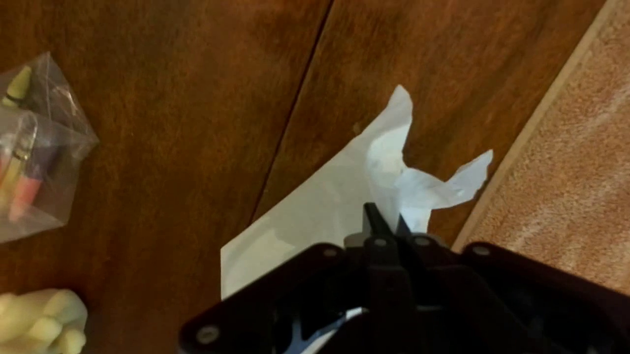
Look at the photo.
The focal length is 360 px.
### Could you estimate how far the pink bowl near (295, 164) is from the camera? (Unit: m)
This image doesn't seem to have a pink bowl in it.

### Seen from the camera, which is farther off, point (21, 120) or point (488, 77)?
Between point (21, 120) and point (488, 77), the one lying at greater depth is point (488, 77).

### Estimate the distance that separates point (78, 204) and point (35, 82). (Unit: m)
Going straight from point (78, 204) to point (35, 82) covers 0.079 meters.

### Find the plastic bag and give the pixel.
(56, 186)

